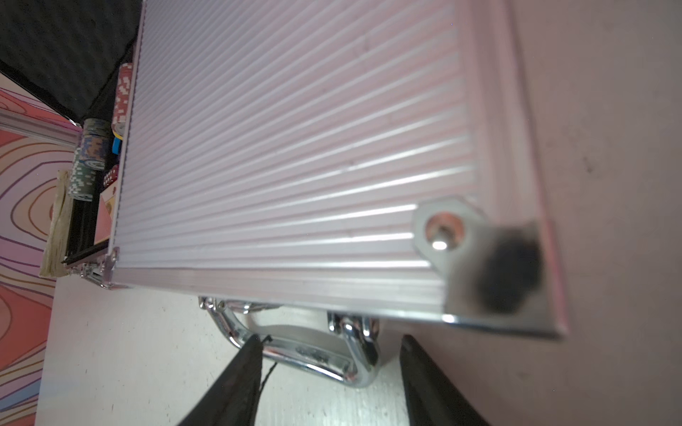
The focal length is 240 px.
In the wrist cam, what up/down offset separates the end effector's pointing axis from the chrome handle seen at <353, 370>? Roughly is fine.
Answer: 1 inch down
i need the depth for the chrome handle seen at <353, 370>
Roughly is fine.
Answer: 4 inches
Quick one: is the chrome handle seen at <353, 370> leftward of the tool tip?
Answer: no
